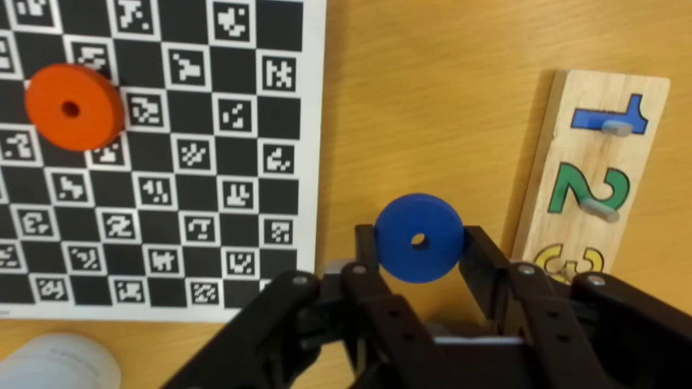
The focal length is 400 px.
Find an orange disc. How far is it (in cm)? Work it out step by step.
Pixel: (73, 104)
Opposite edges: (60, 147), (89, 68)
Apparent span = sqrt((89 - 60)^2 + (147 - 68)^2) = 84 px
Physical span: about 3.7 cm
Depth = focal length * physical span / apparent span = 400 * 3.7 / 84 = 17.6 cm
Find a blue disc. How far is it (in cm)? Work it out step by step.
Pixel: (417, 215)
Opposite edges: (419, 194), (419, 282)
Apparent span = 282 - 194 = 88 px
Physical span: about 3.8 cm
Depth = focal length * physical span / apparent span = 400 * 3.8 / 88 = 17.3 cm
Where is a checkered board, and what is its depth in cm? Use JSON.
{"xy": [157, 223], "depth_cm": 20.2}
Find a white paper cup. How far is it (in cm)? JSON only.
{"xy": [61, 361], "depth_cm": 21.6}
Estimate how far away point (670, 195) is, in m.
0.225
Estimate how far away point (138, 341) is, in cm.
23.7
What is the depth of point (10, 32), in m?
0.166
